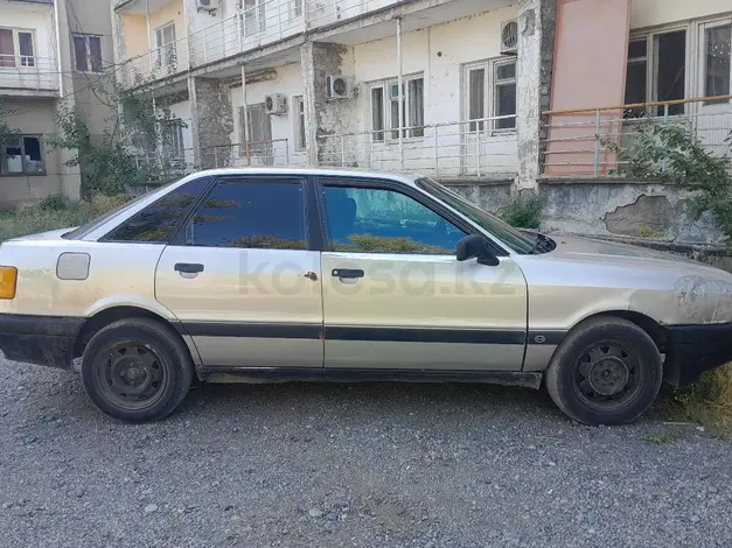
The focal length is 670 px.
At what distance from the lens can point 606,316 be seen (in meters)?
4.02

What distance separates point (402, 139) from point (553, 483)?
985cm

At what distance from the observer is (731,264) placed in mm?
7248

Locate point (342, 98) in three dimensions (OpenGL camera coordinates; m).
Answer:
(-0.51, 3.84, -14.65)

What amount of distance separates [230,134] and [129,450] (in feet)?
53.3

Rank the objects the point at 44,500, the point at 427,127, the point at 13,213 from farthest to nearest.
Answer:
the point at 13,213
the point at 427,127
the point at 44,500

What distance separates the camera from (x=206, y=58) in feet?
62.1

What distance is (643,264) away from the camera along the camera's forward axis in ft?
13.5

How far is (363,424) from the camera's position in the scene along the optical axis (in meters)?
4.17

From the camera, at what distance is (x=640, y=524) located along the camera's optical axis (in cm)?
298

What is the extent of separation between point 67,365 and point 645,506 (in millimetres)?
3421

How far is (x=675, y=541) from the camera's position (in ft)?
9.31

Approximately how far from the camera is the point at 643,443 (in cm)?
383

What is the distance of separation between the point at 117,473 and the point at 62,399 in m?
1.39

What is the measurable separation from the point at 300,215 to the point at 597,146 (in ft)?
19.8

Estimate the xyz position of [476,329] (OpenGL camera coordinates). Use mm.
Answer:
(666, -333, -4008)

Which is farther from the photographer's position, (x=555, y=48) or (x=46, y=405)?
(x=555, y=48)

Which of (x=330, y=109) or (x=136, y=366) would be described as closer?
(x=136, y=366)

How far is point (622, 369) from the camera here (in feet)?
13.1

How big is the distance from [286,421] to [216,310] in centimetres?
83

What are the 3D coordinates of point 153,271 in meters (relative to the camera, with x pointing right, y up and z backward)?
(-1.30, 0.02, -4.12)

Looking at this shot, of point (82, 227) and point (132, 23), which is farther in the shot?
point (132, 23)

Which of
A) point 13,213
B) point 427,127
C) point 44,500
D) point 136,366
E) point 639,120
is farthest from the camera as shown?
point 13,213
